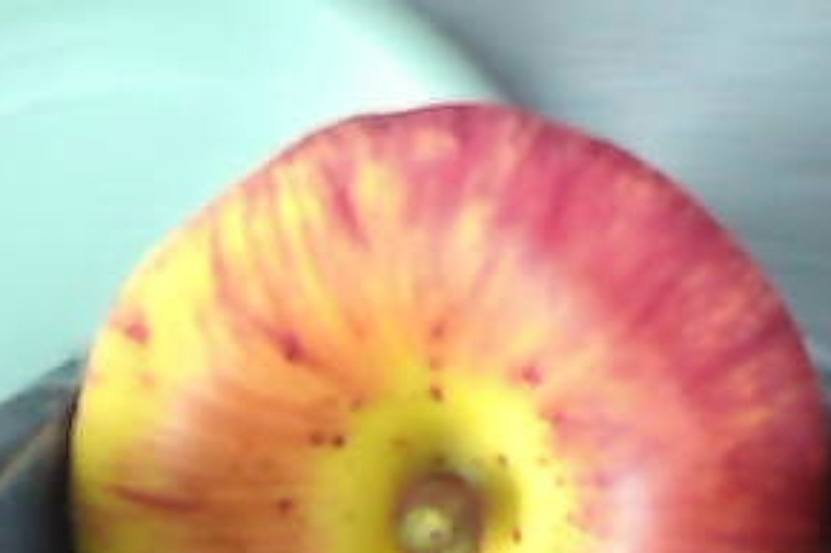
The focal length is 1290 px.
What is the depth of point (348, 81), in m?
0.279
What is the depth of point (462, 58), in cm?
27.7
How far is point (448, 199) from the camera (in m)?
0.110
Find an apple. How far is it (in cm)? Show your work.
Pixel: (451, 425)
Opposite edges: (73, 464), (829, 464)
Apparent span = 829 - 73 = 756 px
Physical span ≈ 6.5 cm
Distance = focal length × physical span / apparent span = 1290 × 6.5 / 756 = 11.1 cm
